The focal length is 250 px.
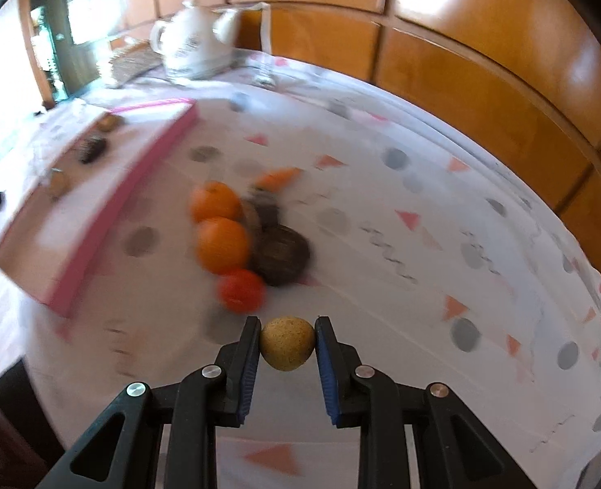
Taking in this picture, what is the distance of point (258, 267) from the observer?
165mm

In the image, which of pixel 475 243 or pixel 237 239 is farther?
pixel 475 243

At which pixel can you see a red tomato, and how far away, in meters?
(241, 290), 0.151 meters

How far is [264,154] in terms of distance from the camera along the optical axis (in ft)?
0.851

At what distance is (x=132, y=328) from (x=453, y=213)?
320 mm

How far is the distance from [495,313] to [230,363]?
234 millimetres

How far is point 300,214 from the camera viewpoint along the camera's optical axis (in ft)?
0.717

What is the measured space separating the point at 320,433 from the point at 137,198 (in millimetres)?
255

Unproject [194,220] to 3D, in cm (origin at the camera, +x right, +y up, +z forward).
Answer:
(-8.4, 2.0, 18.6)

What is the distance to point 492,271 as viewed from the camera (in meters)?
0.206

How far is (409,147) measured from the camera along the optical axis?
0.877 feet

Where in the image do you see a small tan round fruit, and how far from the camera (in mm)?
(287, 348), 102 mm

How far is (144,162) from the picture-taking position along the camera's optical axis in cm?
21.2

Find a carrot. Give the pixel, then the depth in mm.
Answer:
(277,177), 223 mm

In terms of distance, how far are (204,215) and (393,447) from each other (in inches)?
7.06

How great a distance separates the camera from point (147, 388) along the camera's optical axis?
0.061 m

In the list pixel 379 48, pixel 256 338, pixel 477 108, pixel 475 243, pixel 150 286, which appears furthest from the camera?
pixel 379 48

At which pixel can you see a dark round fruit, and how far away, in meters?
(280,253), 0.169 meters

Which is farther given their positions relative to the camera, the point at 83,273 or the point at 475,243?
the point at 475,243

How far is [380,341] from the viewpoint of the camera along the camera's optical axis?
16.2cm

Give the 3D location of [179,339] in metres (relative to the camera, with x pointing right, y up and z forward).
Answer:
(-0.081, -0.063, 0.146)
